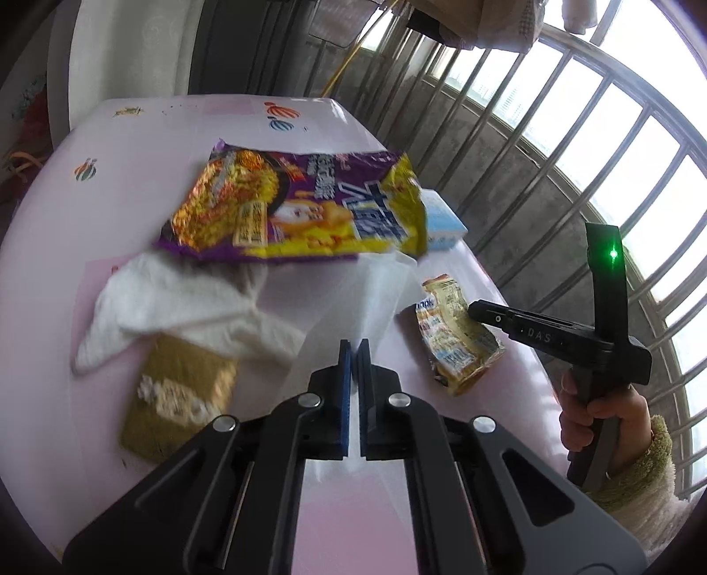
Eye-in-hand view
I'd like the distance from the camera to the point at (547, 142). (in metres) It's 0.619 m away.
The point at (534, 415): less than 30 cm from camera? yes
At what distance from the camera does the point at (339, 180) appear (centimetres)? 23.5 cm or so.
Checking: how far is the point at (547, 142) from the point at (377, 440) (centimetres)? My estimate is 96.3 cm.
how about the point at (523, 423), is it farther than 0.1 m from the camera yes
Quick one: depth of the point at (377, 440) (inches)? That's 2.6 in.
